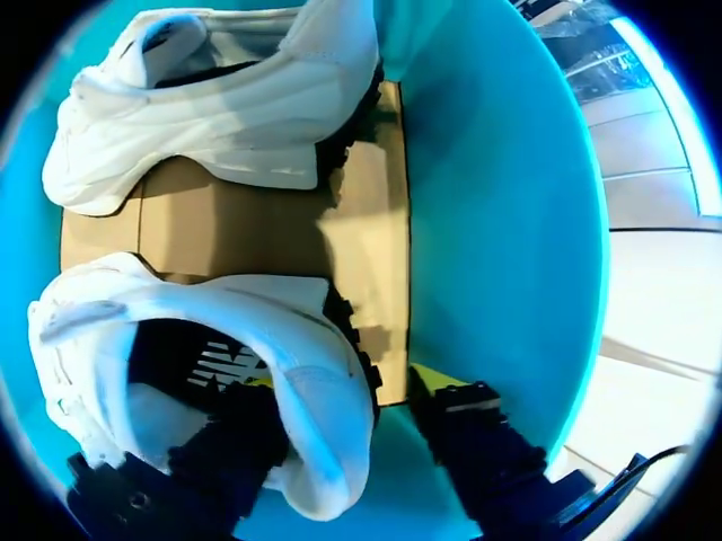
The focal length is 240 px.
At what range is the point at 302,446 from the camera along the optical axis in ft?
0.183

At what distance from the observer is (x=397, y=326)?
17.2cm

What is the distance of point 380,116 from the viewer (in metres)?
0.160

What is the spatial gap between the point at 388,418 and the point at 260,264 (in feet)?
0.482

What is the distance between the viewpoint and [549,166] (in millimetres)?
57

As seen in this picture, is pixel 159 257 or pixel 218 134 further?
pixel 159 257

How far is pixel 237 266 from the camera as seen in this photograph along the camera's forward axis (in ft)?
0.471

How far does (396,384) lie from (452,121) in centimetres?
18.8

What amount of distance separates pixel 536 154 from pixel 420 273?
108 mm

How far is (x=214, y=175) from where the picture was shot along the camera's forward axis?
0.129 meters

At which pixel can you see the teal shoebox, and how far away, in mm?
[496,225], 89 mm

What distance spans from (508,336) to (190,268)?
7.40 inches

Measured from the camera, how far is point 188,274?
0.135 metres

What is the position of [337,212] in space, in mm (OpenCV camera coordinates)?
(-14, -43, 157)

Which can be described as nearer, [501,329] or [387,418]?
[501,329]

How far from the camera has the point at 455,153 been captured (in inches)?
4.35

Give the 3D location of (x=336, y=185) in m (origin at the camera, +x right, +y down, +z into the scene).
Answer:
(-0.015, -0.062, 0.156)
